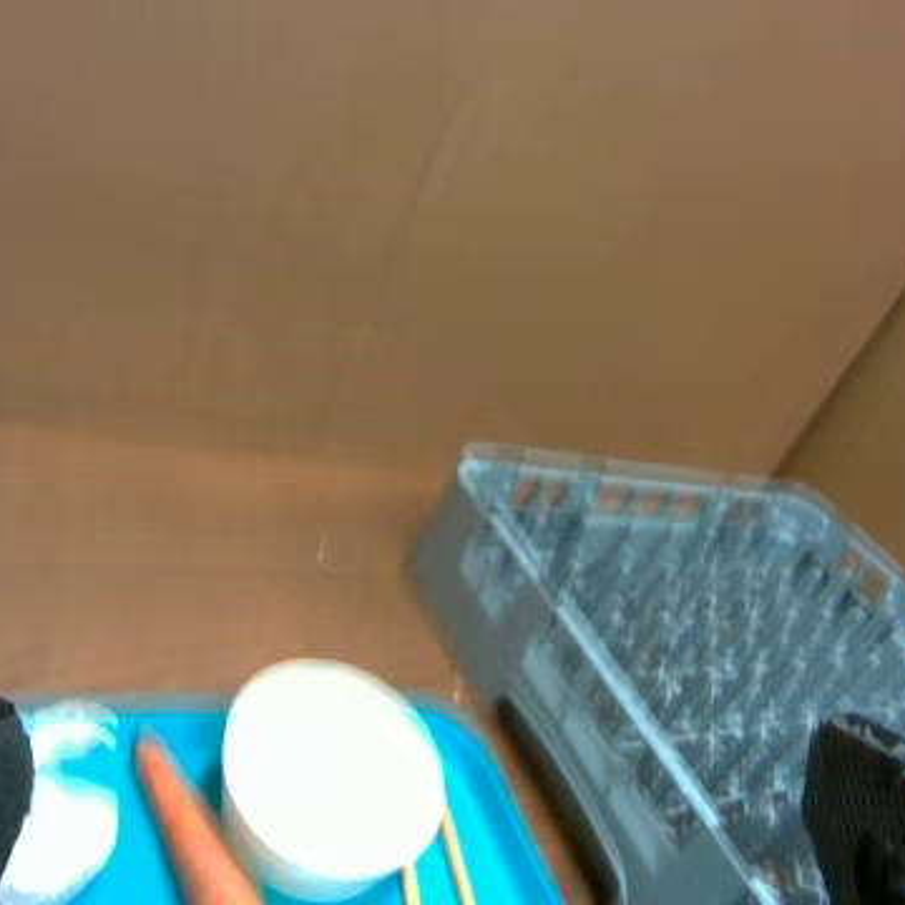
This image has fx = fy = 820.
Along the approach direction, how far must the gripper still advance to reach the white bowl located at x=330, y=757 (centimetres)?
25.8 centimetres
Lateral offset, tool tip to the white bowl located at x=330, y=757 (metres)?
0.049 metres to the left
